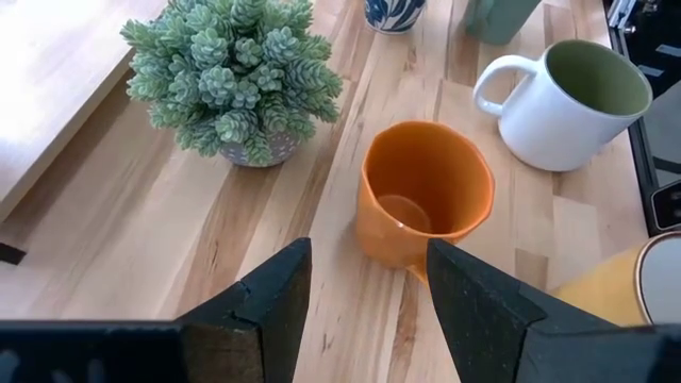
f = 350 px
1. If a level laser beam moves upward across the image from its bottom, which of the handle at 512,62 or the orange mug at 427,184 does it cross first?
The orange mug
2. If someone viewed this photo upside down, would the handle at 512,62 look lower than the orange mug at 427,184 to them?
Yes
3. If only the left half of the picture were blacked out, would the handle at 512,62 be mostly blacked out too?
No
